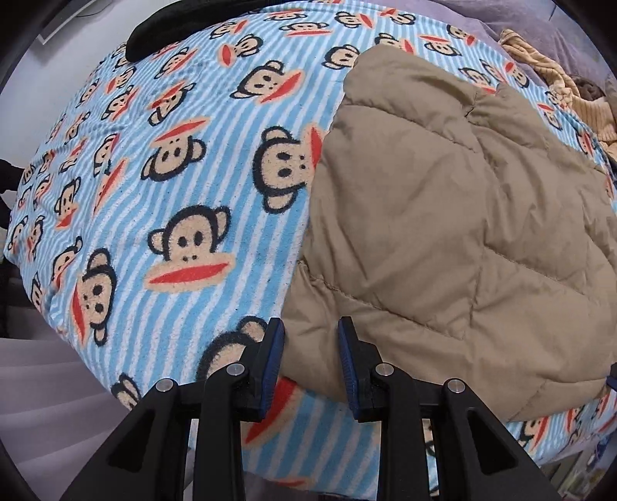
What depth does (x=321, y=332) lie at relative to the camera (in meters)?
0.121

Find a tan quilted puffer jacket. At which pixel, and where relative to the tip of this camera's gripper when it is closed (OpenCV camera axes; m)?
(443, 216), offset (0.071, -0.060, -0.019)

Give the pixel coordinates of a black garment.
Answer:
(173, 23)

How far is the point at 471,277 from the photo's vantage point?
110mm

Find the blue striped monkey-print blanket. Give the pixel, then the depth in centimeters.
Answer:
(154, 216), 17.5 centimeters

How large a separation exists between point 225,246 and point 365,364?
136 mm

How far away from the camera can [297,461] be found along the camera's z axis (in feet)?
0.391

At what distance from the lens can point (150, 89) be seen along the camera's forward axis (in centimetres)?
22.4

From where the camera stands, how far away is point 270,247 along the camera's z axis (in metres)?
0.170

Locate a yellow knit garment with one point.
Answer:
(558,77)

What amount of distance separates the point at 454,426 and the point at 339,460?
115mm

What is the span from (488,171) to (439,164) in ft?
0.137

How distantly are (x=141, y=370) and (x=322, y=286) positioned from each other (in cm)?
14.6

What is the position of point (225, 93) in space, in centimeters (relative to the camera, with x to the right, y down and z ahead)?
(-9.6, -19.2, 20.6)

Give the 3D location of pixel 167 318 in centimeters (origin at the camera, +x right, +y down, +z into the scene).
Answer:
(-10.1, 3.9, 14.4)

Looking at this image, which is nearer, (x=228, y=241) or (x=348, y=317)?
(x=348, y=317)

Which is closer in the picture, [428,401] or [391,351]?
[428,401]

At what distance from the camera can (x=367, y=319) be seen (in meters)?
0.121

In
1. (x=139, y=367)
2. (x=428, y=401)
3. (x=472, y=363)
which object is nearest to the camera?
(x=428, y=401)

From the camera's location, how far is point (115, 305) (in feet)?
0.464

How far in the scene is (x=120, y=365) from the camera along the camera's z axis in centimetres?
12.6
